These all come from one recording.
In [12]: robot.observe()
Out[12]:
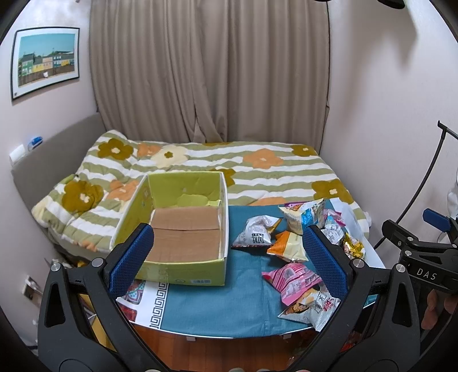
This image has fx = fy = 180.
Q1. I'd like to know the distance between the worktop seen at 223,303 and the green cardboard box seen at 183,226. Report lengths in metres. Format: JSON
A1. {"answer_m": 0.270}

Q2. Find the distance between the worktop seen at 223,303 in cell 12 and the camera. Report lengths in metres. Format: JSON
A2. {"answer_m": 0.324}

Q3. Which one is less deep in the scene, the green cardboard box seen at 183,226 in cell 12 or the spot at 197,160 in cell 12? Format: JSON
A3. {"answer": "green cardboard box seen at 183,226 in cell 12"}

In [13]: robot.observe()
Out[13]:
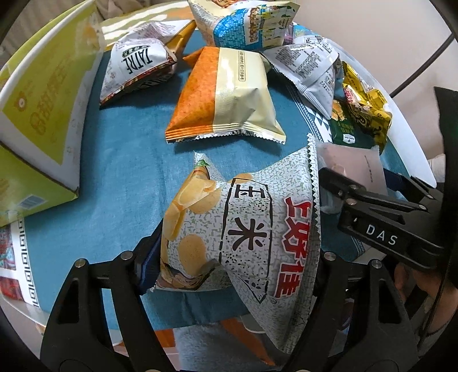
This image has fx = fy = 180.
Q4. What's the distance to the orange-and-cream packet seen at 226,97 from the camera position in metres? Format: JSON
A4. {"answer_m": 0.136}

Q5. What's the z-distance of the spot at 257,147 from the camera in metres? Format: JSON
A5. {"answer_m": 0.173}

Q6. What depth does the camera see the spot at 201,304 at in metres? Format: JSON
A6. {"answer_m": 0.119}

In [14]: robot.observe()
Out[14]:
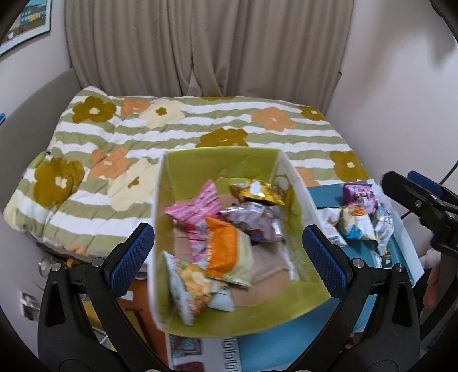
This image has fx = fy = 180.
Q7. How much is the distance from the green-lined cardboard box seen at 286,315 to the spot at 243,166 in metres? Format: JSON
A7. {"answer_m": 0.314}

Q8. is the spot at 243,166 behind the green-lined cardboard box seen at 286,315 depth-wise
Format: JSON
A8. {"answer": true}

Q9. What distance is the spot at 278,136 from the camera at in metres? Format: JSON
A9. {"answer_m": 0.996}

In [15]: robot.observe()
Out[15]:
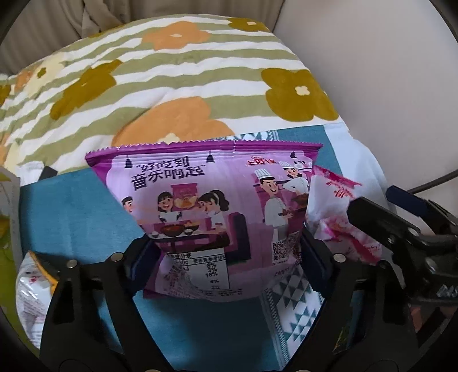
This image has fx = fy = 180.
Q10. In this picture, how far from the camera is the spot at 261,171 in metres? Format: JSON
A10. {"answer_m": 0.085}

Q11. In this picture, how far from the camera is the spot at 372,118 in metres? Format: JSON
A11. {"answer_m": 0.467}

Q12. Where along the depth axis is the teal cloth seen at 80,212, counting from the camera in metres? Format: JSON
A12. {"answer_m": 0.118}

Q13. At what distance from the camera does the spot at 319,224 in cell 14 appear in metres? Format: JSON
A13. {"answer_m": 0.259}

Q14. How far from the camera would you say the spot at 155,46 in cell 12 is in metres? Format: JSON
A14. {"answer_m": 1.170}

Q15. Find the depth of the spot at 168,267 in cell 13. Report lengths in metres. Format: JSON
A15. {"answer_m": 0.079}

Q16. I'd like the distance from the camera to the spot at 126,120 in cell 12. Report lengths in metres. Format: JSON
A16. {"answer_m": 1.455}

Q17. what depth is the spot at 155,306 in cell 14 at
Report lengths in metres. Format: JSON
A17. {"answer_m": 0.148}

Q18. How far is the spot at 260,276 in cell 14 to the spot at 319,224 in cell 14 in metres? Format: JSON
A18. {"answer_m": 0.148}

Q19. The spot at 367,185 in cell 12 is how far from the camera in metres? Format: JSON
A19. {"answer_m": 0.890}

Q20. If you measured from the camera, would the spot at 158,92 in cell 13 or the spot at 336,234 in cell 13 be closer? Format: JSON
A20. {"answer": "spot at 336,234 in cell 13"}

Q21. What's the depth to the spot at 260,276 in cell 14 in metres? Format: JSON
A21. {"answer_m": 0.295}

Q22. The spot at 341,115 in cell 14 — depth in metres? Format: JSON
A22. {"answer_m": 1.228}

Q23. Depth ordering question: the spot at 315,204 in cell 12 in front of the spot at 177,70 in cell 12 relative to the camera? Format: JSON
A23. {"answer": true}

